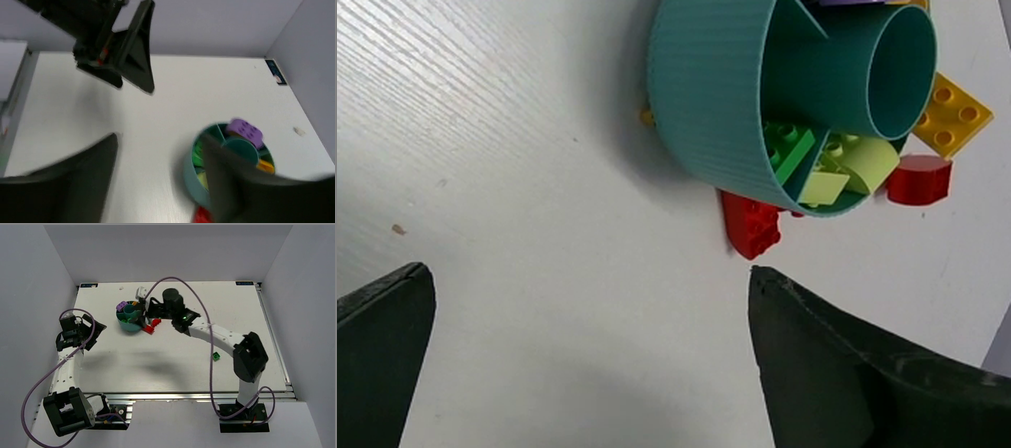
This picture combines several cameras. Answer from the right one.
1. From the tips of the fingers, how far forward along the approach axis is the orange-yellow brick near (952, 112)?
Roughly 5.8 in
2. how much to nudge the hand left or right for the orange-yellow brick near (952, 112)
Right 7.3 in
